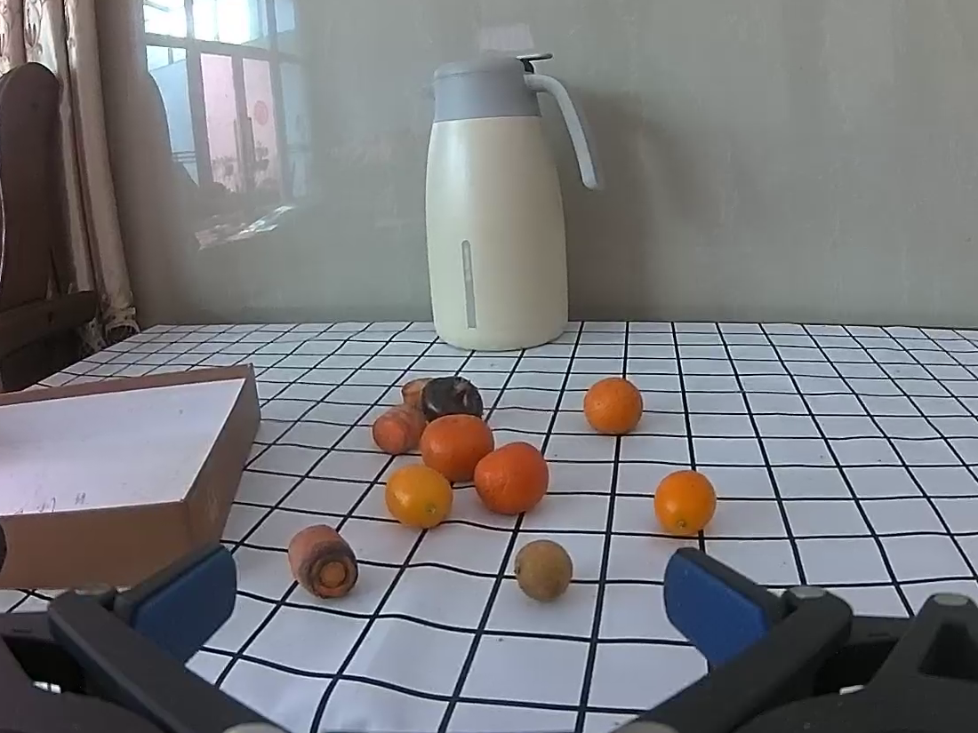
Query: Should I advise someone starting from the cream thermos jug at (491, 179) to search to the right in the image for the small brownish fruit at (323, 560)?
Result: no
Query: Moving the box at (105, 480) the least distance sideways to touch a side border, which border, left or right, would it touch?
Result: left
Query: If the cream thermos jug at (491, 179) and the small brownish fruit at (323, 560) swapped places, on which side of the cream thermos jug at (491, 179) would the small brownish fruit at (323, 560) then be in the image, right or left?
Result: right
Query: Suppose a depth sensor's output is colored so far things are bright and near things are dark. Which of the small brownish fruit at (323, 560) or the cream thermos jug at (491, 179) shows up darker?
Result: the small brownish fruit
